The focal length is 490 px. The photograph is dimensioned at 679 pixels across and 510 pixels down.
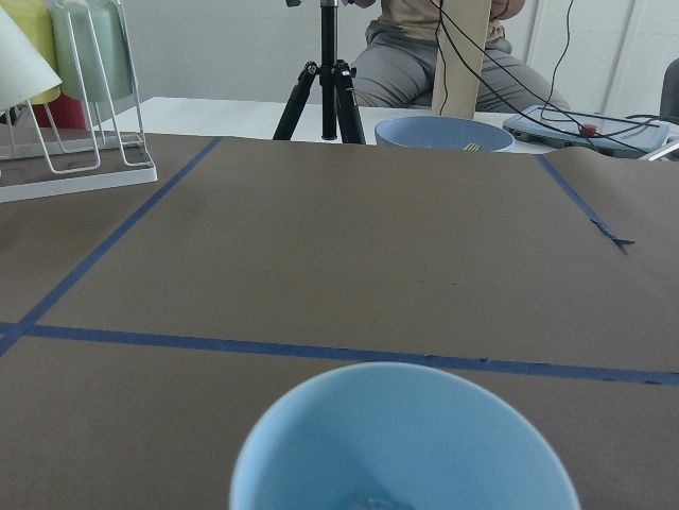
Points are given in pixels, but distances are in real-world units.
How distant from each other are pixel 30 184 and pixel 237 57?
2068 millimetres

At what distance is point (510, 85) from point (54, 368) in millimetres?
1355

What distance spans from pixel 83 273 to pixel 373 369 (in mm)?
247

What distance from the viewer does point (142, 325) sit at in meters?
0.295

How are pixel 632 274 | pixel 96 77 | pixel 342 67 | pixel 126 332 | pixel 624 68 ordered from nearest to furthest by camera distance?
pixel 126 332, pixel 632 274, pixel 96 77, pixel 342 67, pixel 624 68

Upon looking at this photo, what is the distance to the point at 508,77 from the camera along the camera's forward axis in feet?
4.451

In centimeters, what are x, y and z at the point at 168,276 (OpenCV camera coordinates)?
(-11.9, 1.3, 34.3)

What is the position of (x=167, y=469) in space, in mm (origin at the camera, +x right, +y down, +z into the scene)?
(-74, 90, 211)

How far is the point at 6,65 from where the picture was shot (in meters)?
0.393

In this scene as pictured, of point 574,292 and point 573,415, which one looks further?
point 574,292

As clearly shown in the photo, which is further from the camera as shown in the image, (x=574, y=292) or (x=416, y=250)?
(x=416, y=250)

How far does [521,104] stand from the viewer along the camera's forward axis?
1317mm

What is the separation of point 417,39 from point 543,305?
51.63 inches

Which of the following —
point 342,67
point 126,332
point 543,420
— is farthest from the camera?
point 342,67

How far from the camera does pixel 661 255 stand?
1.281 feet

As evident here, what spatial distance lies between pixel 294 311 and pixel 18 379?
0.497ft

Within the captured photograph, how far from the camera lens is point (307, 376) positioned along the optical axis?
10.32 inches

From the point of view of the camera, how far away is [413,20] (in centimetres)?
144.1

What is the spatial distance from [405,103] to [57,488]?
1380 mm

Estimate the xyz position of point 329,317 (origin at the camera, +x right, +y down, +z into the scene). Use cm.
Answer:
(-0.7, 3.7, 30.8)

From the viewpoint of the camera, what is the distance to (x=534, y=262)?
1.229ft

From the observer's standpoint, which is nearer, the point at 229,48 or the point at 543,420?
the point at 543,420

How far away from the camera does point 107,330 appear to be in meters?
0.289
